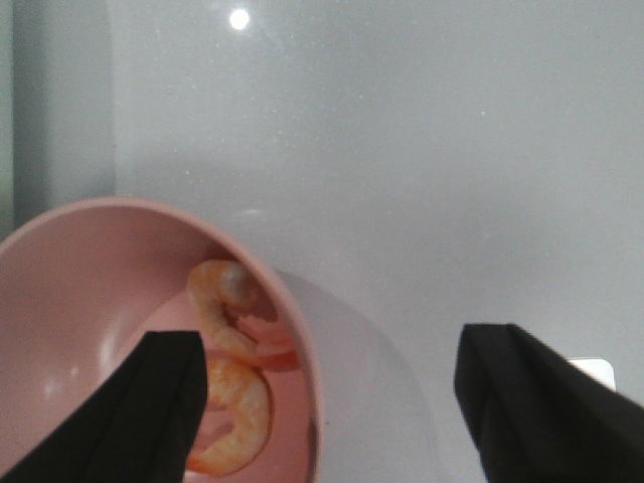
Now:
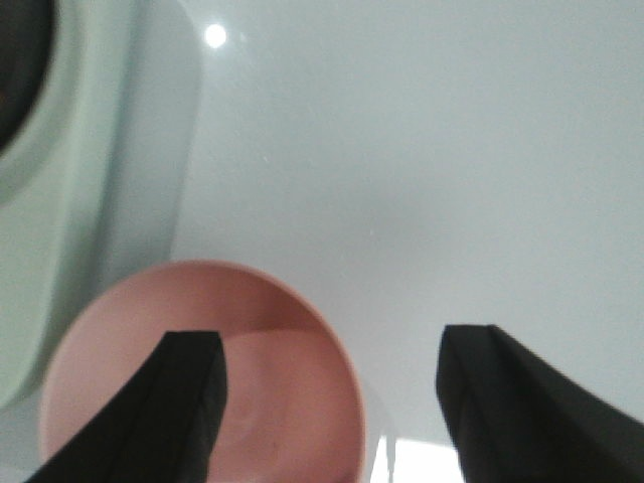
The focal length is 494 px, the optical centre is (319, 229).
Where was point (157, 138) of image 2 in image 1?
[66, 110]
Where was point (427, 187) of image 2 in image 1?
[393, 76]
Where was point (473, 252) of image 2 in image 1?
[473, 144]
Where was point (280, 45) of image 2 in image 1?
out of view
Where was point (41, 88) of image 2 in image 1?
out of view
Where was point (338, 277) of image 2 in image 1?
[308, 220]
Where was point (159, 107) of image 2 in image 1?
[60, 73]
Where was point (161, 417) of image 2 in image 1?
on the gripper
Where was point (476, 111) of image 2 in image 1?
out of view
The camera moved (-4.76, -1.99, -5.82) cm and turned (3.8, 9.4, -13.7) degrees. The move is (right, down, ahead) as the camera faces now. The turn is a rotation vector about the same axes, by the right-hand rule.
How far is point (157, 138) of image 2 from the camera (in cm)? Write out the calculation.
Match in image 1: (66, 110)
Lens distortion: small
Without the rotation = (66, 110) rotated by (-3.8, -9.4, 13.7) degrees = (-4, 63)
Disparity in x = -4 - 157 = -161 px
Pixels from centre = -4 - 319 = -323 px
Depth = (focal length · move right - pixels from centre · move ahead) / disparity = (494 · (-4.76) - (-323) · (-5.82)) / (-161) = (-2351.44 - 1879.86) / (-161) = -4231.3 / (-161) = 26.3 cm
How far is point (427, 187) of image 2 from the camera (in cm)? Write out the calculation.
Match in image 1: (393, 76)
Lens distortion: small
Without the rotation = (393, 76) rotated by (-3.8, -9.4, 13.7) degrees = (341, 125)
Disparity in x = 341 - 427 = -86 px
Pixels from centre = 341 - 319 = 22 px
Depth = (focal length · move right - pixels from centre · move ahead) / disparity = (494 · (-4.76) - 22 · (-5.82)) / (-86) = (-2351.44 - (-128.04)) / (-86) = -2223.4 / (-86) = 25.9 cm
